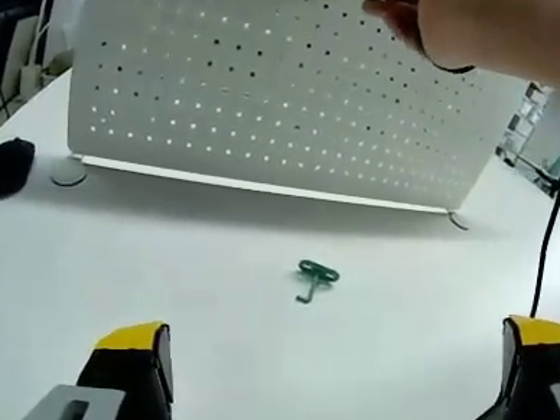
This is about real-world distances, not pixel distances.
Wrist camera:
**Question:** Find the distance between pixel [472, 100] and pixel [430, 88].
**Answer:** 103 mm or so.

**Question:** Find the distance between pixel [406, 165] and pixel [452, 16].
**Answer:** 381 mm or so.

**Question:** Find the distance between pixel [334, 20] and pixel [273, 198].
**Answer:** 245 mm or so.

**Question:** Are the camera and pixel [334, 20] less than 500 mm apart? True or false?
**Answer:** True.

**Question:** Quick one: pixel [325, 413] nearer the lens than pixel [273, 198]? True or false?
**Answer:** True.

